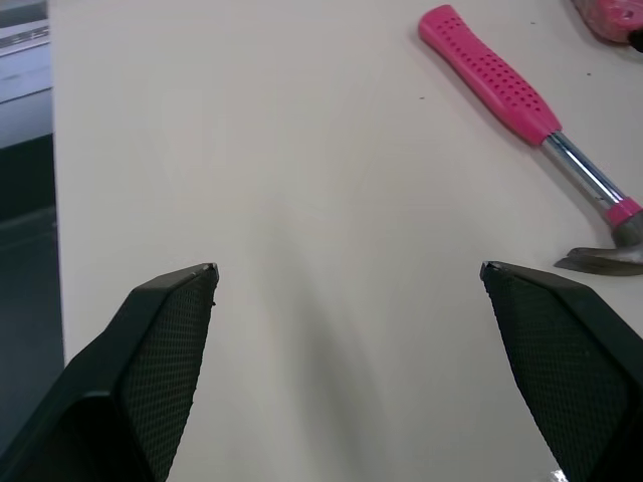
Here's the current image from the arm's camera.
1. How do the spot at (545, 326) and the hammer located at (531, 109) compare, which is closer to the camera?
The spot at (545, 326)
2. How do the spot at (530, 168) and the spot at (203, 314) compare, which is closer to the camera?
The spot at (203, 314)
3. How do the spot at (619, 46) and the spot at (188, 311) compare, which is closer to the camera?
The spot at (188, 311)
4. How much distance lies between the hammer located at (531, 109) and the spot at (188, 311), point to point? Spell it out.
Nineteen centimetres
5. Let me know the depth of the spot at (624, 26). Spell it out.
Twenty-one centimetres
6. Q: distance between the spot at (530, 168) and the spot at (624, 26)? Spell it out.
Eleven centimetres
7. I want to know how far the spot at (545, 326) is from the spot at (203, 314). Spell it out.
Seven centimetres
